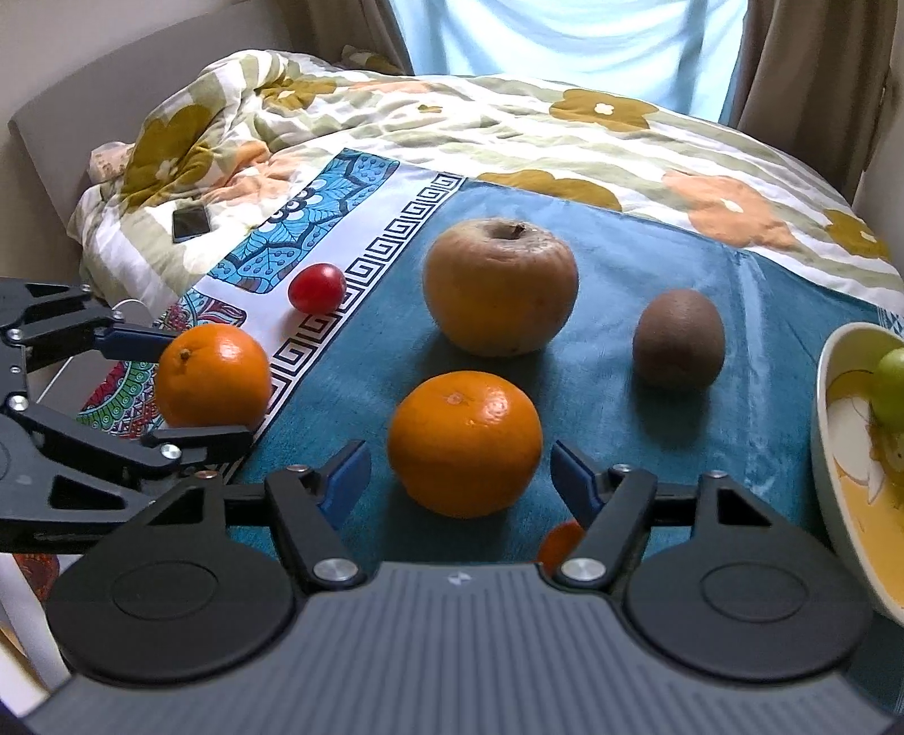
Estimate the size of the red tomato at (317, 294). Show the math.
Physical size ≈ 2.9 cm
Opposite edges: (317, 263), (317, 315)
Size in the image = 315 − 263 = 52 px
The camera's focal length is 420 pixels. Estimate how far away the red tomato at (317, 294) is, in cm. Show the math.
Depth = focal length × physical size / size in the image = 420 × 2.9 / 52 = 23.4 cm
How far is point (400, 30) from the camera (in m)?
1.254
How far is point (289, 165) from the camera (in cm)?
79.1
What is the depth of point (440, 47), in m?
1.277
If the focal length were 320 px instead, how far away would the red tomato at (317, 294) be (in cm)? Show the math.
Depth = focal length × physical size / size in the image = 320 × 2.9 / 52 = 17.8 cm
